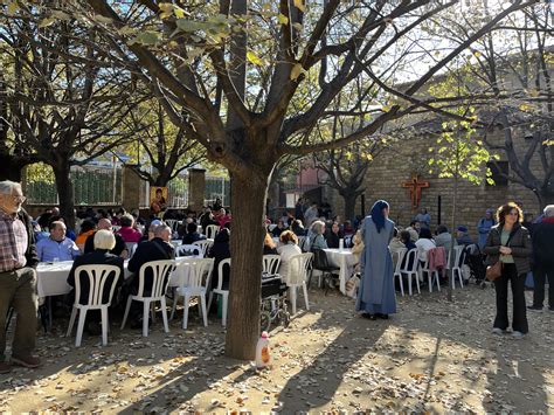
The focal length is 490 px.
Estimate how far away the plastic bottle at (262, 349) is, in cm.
476.6
